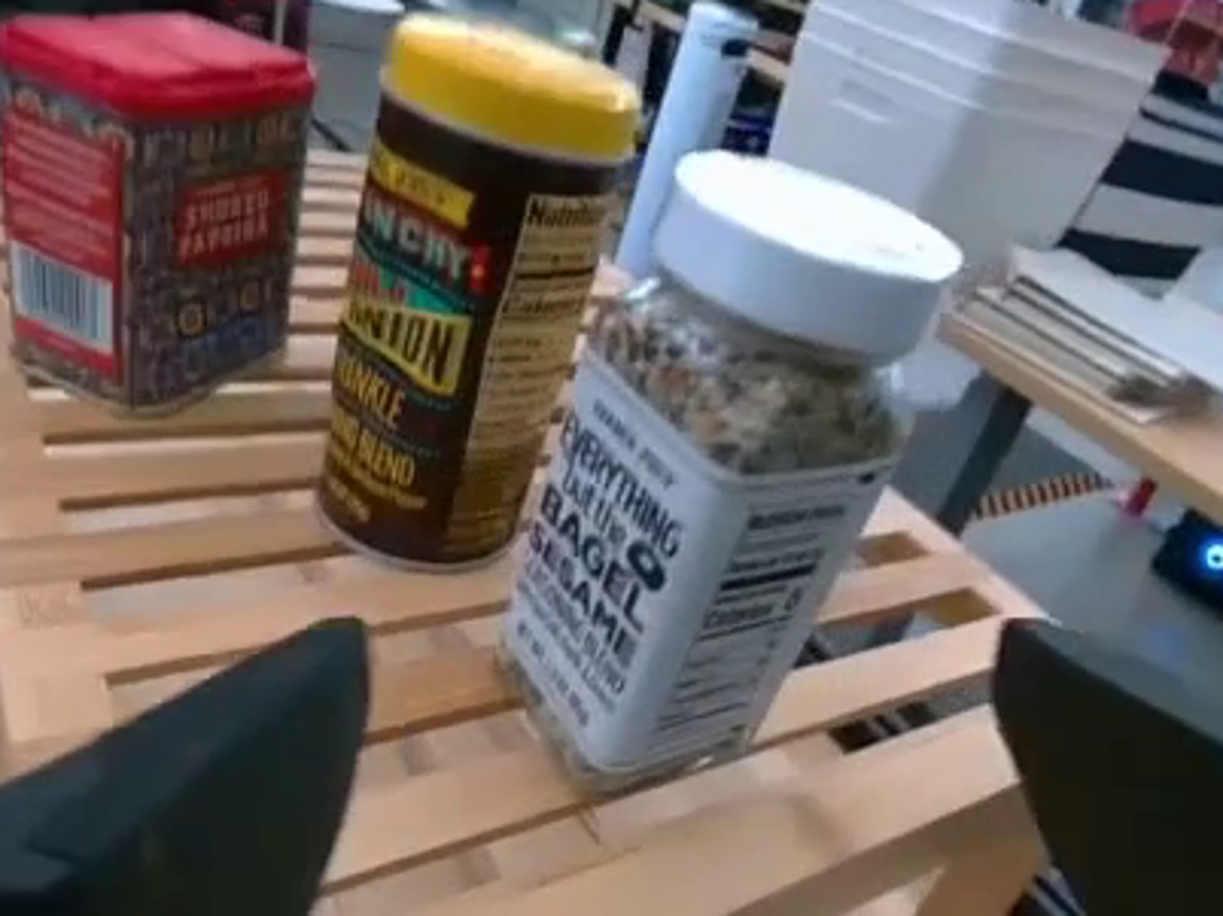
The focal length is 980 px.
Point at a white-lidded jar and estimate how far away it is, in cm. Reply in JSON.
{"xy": [725, 470], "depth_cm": 14.0}
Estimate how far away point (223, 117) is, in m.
0.219
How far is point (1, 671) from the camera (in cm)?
16.6
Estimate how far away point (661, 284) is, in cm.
15.1
